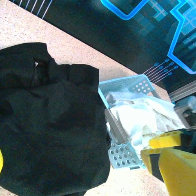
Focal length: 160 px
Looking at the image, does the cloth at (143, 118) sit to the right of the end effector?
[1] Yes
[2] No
1
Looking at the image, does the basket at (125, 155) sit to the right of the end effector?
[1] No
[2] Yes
2
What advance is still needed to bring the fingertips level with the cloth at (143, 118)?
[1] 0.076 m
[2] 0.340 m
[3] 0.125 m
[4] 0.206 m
4
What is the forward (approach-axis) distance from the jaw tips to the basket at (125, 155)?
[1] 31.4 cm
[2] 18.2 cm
2
